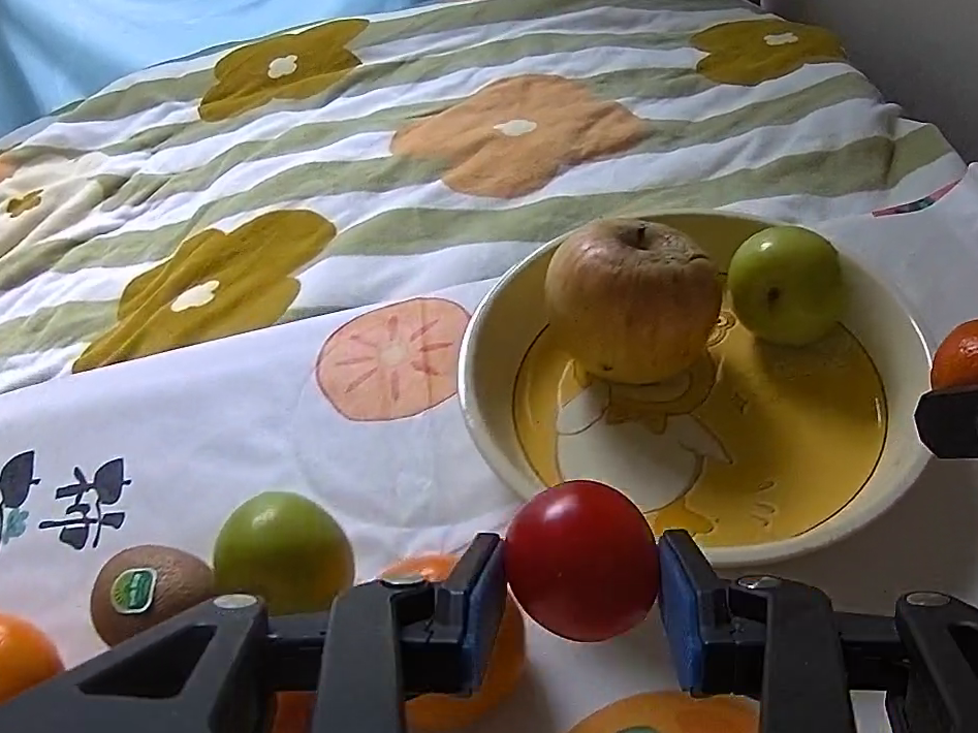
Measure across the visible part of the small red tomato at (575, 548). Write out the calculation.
Physical size ≈ 3.2 cm
Edges: (546, 490), (618, 634)
Apparent size = sqrt((618 - 546)^2 + (634 - 490)^2) = 161 px
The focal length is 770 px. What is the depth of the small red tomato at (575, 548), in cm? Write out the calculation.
Distance from the camera = focal length * physical size / apparent size = 770 * 3.2 / 161 = 15.3 cm
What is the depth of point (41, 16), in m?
1.178
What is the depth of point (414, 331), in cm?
38.2
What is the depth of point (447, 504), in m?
0.307
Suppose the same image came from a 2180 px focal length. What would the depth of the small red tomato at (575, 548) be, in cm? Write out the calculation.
Distance from the camera = focal length * physical size / apparent size = 2180 * 3.2 / 161 = 43.3 cm
